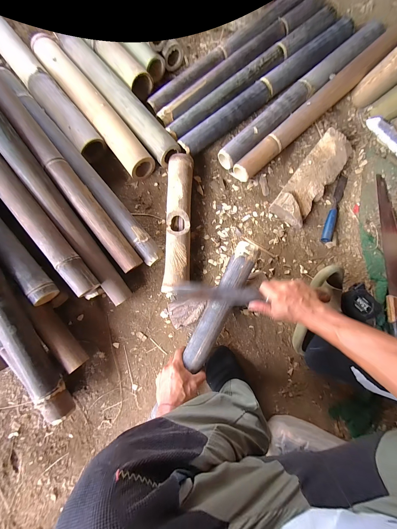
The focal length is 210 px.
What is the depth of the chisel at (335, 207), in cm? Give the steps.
Opposite edges: (342, 174), (325, 244)
Physical size: about 21.5 cm
Size in the image = sqrt((342 - 325)^2 + (244 - 174)^2) = 72 px
Distance = focal length * physical size / size in the image = 210 * 21.5 / 72 = 62.7 cm
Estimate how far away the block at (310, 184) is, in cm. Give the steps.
Opposite edges: (345, 135), (283, 221)
Physical size: about 31.1 cm
Size in the image = sqrt((345 - 283)^2 + (221 - 135)^2) = 106 px
Distance = focal length * physical size / size in the image = 210 * 31.1 / 106 = 61.6 cm
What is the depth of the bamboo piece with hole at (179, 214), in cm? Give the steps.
Opposite edges: (175, 153), (168, 293)
Physical size: about 40.3 cm
Size in the image = sqrt((175 - 168)^2 + (293 - 153)^2) = 140 px
Distance = focal length * physical size / size in the image = 210 * 40.3 / 140 = 60.5 cm
